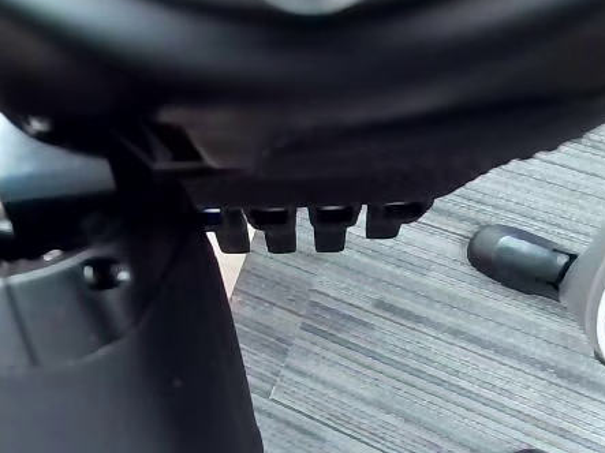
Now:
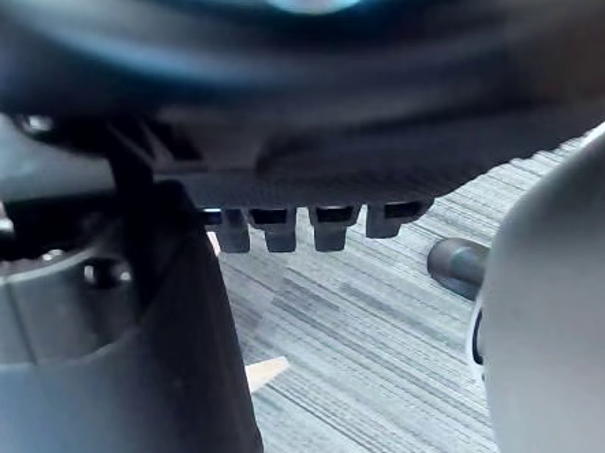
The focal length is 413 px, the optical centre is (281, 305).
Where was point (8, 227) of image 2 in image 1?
on the gripper
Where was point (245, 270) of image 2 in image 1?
[268, 297]
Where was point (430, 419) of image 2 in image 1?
[488, 432]
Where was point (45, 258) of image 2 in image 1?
on the gripper
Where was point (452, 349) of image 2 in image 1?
[502, 356]
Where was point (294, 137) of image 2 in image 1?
on the gripper
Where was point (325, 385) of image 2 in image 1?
[370, 409]
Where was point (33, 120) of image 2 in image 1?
on the gripper
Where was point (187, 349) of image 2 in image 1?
on the gripper
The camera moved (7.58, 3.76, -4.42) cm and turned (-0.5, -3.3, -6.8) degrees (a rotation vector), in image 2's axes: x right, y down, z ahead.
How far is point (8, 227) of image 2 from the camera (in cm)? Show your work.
In image 1: it moves with the camera, so can't triangulate
Estimated depth ≈ 5.3 cm
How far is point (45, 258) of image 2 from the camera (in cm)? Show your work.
In image 1: it moves with the camera, so can't triangulate
Estimated depth ≈ 4.7 cm
